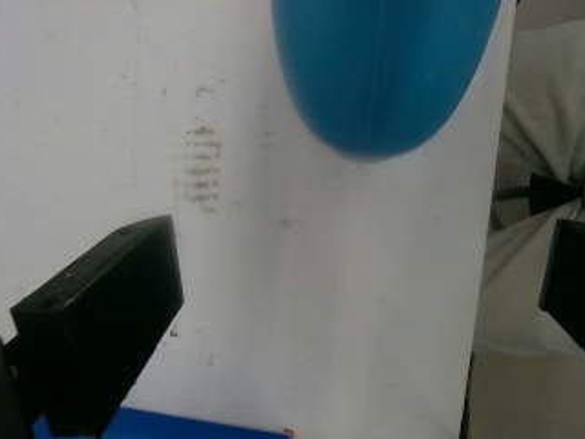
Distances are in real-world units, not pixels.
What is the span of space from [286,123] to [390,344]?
204 mm

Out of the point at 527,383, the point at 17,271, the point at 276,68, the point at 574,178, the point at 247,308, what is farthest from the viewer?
the point at 527,383

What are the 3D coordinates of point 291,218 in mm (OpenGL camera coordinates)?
(0, 1, -334)

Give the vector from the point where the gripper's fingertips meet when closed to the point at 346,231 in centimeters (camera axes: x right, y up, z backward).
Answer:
(2.7, -0.2, -21.5)

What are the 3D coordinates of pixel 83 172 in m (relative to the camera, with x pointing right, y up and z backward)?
(-0.184, 0.041, -0.363)

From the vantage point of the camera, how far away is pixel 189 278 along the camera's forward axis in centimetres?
35.5

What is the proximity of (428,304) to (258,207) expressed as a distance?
16.3cm

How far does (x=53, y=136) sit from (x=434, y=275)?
35.1 centimetres

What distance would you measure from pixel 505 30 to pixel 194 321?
1.143 feet

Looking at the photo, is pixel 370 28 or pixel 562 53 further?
pixel 562 53

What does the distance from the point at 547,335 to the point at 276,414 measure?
0.310 meters

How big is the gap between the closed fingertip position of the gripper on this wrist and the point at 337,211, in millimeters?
215

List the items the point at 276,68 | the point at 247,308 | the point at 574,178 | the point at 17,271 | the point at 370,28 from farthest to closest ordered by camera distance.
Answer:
1. the point at 574,178
2. the point at 17,271
3. the point at 247,308
4. the point at 276,68
5. the point at 370,28

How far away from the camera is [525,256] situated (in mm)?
439

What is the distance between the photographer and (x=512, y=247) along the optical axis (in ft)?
1.487

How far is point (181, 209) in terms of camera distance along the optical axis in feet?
1.148

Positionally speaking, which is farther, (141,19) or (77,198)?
(77,198)

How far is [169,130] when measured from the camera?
345 millimetres

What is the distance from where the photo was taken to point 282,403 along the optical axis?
1.153 ft

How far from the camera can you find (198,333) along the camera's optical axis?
1.177 ft

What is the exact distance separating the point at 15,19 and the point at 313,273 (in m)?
0.338

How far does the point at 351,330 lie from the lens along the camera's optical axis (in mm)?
334

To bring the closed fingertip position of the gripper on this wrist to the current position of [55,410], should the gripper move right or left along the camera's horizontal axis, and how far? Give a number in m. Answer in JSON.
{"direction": "left", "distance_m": 0.057}

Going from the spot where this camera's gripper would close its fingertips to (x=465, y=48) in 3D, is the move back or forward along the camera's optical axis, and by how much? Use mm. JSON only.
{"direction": "back", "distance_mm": 32}

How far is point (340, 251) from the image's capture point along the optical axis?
1.081 ft

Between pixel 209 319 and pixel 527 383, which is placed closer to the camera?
pixel 209 319

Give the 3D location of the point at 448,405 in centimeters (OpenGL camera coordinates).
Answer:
(13.3, -15.8, -32.7)
